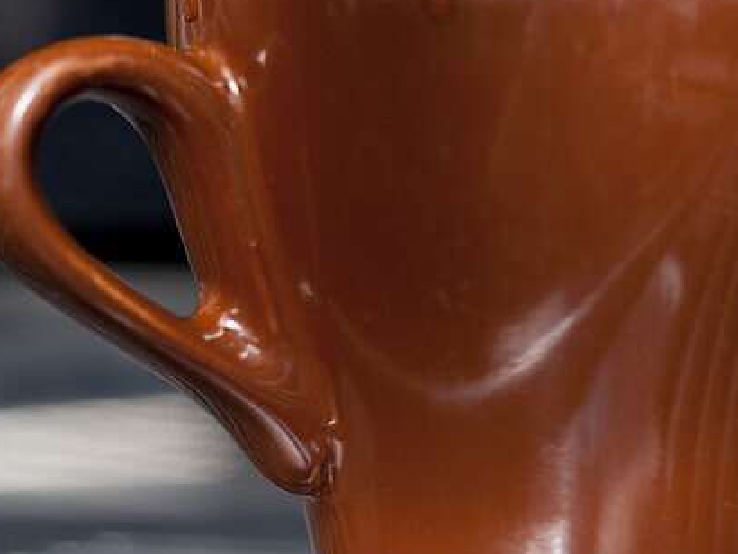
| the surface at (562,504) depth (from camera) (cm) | 34.6 |
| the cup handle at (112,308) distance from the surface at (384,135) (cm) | 2.6 |
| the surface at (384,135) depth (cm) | 34.4 |
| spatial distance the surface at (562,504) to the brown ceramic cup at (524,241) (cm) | 2.3 |
